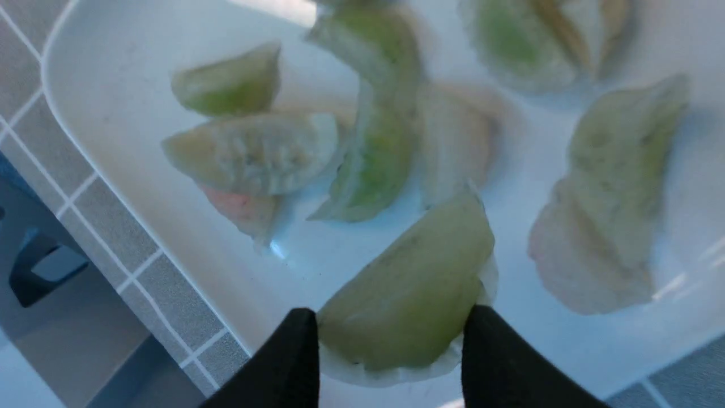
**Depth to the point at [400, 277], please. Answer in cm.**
12 centimetres

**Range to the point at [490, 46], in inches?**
7 inches

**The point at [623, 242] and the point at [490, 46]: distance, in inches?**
3 inches

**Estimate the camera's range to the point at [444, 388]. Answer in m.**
0.20 metres

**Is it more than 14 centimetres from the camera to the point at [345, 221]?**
yes

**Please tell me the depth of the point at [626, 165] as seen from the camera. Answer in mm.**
157 millimetres

